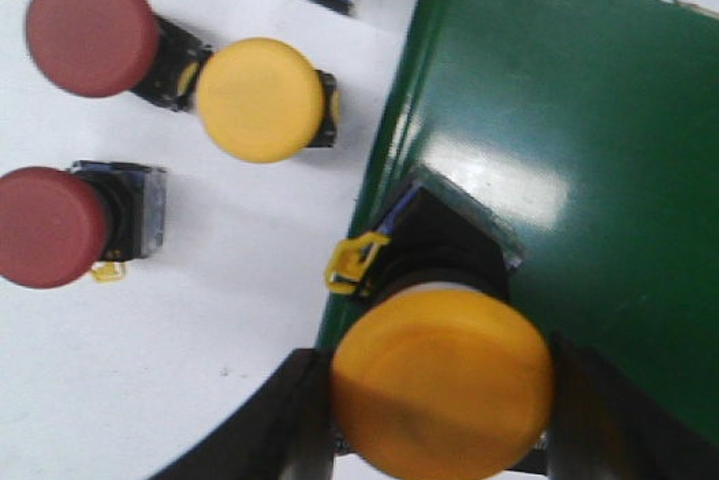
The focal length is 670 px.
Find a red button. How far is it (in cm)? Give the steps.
Location: (92, 23)
Endpoints: (26, 32), (157, 32)
Apparent span = 157 − 26 = 131 px
Actual span ≈ 3.7 cm
Distance = focal length × actual span ÷ apparent span = 670 × 3.7 ÷ 131 = 18.9 cm
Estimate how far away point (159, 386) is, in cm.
29.2
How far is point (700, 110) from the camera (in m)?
0.221
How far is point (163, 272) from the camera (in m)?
0.284
